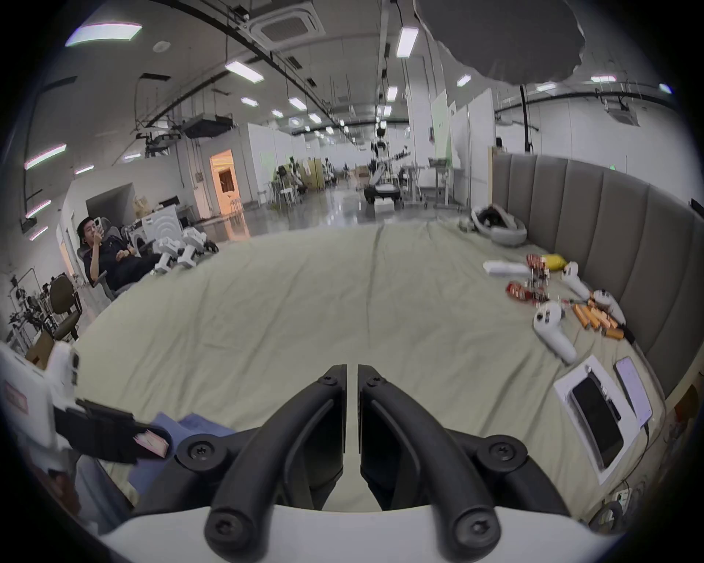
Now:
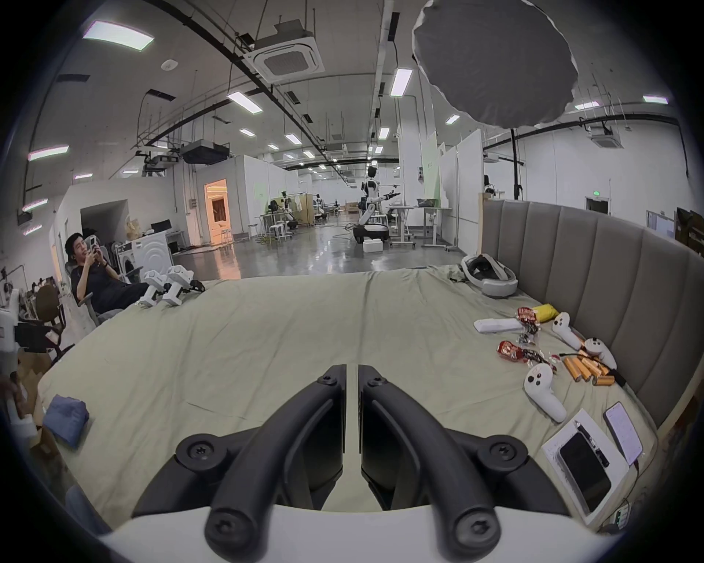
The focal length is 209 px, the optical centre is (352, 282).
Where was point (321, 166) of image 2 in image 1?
[329, 129]
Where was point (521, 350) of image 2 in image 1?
[530, 292]
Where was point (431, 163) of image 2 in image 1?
[442, 122]
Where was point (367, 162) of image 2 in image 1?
[376, 123]
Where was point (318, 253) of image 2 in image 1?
[330, 217]
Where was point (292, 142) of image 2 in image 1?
[296, 107]
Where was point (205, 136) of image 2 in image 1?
[206, 109]
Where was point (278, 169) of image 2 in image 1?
[284, 135]
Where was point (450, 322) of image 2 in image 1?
[459, 264]
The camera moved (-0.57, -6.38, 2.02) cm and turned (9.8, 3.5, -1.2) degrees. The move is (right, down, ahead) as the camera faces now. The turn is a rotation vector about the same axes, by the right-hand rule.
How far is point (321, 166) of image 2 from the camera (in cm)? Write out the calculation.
Match in image 1: (329, 129)
Lens distortion: too large to triangulate
Estimated depth ≈ 648.9 cm
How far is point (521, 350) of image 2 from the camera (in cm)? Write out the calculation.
Match in image 1: (530, 292)
Lens distortion: too large to triangulate
Estimated depth ≈ 37.5 cm
